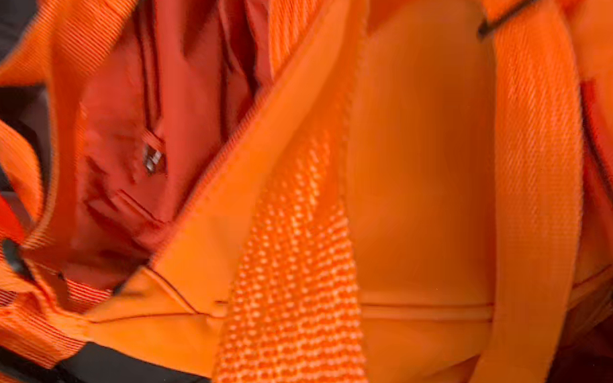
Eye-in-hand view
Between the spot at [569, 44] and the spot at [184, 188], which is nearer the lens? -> The spot at [569, 44].
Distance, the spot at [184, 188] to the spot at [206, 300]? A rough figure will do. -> 6 centimetres.
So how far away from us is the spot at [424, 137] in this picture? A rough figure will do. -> 18 centimetres.
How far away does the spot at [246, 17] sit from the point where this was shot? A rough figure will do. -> 21 centimetres.
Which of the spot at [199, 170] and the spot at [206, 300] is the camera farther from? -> The spot at [199, 170].
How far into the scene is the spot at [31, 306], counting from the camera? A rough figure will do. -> 18 centimetres.
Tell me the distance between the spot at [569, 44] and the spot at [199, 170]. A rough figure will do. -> 15 centimetres.
